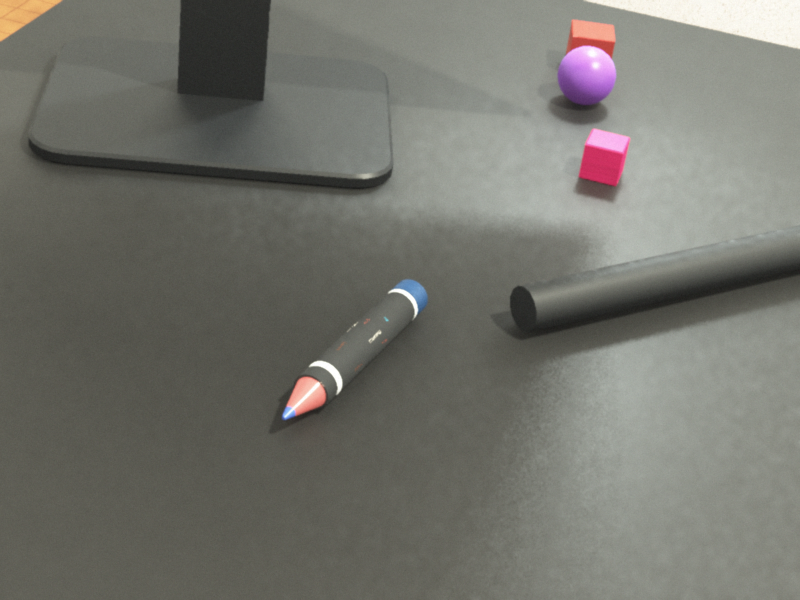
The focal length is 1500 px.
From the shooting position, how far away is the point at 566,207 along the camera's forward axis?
0.912 metres

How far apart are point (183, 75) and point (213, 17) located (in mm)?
44

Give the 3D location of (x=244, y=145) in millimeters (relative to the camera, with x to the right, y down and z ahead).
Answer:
(-94, -94, 910)

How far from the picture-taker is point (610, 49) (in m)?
1.066

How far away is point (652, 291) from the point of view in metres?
0.811

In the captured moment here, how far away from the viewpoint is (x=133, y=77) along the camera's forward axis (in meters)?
0.971

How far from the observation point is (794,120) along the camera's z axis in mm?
1058

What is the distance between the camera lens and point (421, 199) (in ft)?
2.950

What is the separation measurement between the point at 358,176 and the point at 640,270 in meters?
0.186

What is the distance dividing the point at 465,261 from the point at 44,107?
0.284m

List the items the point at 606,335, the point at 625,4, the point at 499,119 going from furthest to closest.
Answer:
1. the point at 625,4
2. the point at 499,119
3. the point at 606,335

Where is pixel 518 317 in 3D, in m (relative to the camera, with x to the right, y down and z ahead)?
(0.062, 0.009, 0.791)

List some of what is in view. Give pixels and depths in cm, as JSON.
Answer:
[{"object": "monitor", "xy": [216, 105], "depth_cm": 95.1}, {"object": "block", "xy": [604, 157], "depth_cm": 93.4}]

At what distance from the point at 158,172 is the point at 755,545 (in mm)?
418

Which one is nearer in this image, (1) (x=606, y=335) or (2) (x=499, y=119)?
(1) (x=606, y=335)

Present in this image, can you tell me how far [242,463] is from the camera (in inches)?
26.55

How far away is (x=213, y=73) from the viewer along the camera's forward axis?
0.952m

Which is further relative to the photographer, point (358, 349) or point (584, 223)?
point (584, 223)
